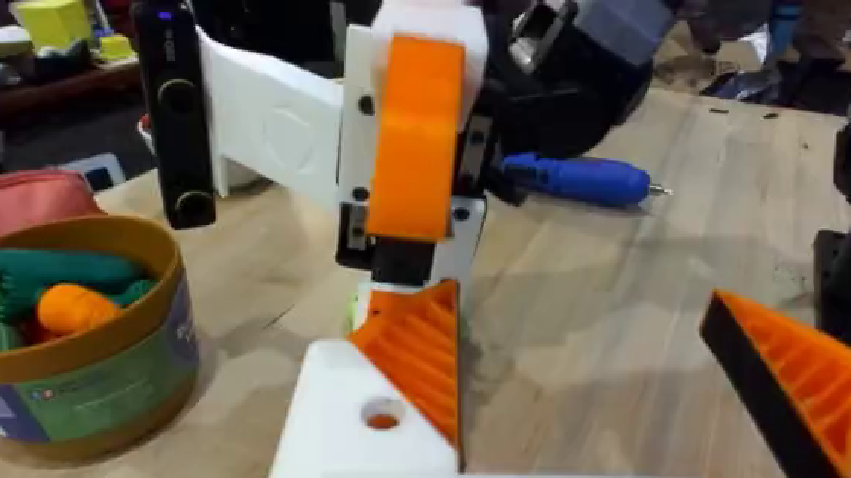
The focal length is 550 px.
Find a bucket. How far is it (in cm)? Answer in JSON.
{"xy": [70, 395], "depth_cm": 29.2}
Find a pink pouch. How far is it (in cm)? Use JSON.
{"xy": [23, 198], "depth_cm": 44.9}
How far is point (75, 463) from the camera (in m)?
0.331
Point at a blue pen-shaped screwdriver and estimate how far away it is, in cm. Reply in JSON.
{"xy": [609, 183], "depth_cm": 56.2}
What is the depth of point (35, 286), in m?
0.329
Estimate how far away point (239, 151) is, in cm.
29.1
